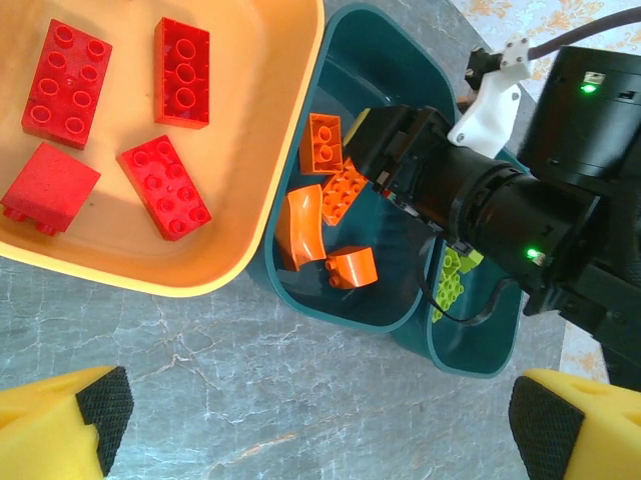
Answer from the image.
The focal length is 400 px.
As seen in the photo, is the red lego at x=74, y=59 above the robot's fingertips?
yes
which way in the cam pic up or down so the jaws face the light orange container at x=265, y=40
up
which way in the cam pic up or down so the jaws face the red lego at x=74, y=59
up
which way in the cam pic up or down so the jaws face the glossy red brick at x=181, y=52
up
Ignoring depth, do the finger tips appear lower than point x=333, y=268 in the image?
yes
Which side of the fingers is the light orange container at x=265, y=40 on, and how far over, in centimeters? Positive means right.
-4.5
